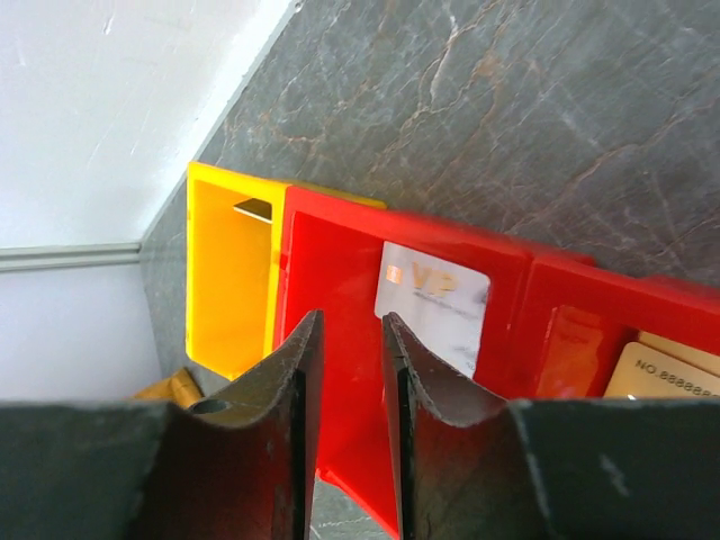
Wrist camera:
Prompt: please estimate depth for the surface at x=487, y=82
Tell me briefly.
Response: 8.1 in, roughly.

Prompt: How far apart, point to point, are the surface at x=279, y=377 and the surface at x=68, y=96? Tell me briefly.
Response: Just about 16.2 in.

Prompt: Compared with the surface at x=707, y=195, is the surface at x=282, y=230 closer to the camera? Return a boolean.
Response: false

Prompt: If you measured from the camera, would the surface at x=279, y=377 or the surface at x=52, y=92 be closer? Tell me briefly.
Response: The surface at x=279, y=377, it seems.

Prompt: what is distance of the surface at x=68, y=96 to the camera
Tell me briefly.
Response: Roughly 14.9 in from the viewpoint.

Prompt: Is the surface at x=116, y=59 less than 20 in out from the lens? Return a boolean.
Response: true

